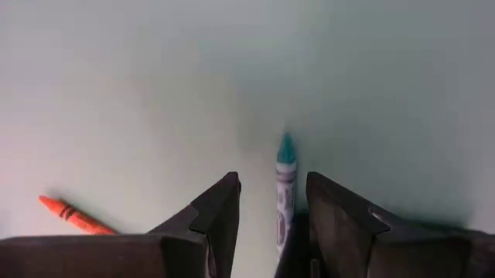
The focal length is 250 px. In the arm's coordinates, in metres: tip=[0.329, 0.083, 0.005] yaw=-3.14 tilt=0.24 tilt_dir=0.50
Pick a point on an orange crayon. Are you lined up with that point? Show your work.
Orange crayon: at (73, 215)
Where the gripper would land: (279, 154)
Offset right in the image ≈ -0.165 m
Offset up in the image ≈ -0.078 m
Image right, in the arm's axes = (cos(yaw), sin(yaw)) = (cos(-3.14), sin(-3.14)) = (-1.000, -0.002)
Image up, in the arm's axes = (-sin(yaw), cos(yaw)) = (0.002, -1.000)
Move = offset right × image right + offset up × image up = -0.165 × (-1.000, -0.002) + (-0.078) × (0.002, -1.000) = (0.165, 0.078) m
Goal = tip + move = (0.329, 0.083) + (0.165, 0.078) = (0.494, 0.161) m
Distance to move = √(0.165² + 0.078²) = 0.183 m
Lined up (within 0.02 m)? 0.183 ≥ 0.02, so no
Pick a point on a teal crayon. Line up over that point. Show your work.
Teal crayon: at (285, 189)
Where the gripper would land: (279, 154)
Offset right in the image ≈ 0.005 m
Offset up in the image ≈ -0.022 m
Image right, in the arm's axes = (cos(yaw), sin(yaw)) = (cos(-3.14), sin(-3.14)) = (-1.000, -0.002)
Image up, in the arm's axes = (-sin(yaw), cos(yaw)) = (0.002, -1.000)
Move = offset right × image right + offset up × image up = 0.005 × (-1.000, -0.002) + (-0.022) × (0.002, -1.000) = (-0.005, 0.022) m
Goal = tip + move = (0.329, 0.083) + (-0.005, 0.022) = (0.324, 0.105) m
Distance to move = √((-0.005)² + 0.022²) = 0.023 m
Lined up before the move (within 0.02 m)? 0.023 ≥ 0.02, so no
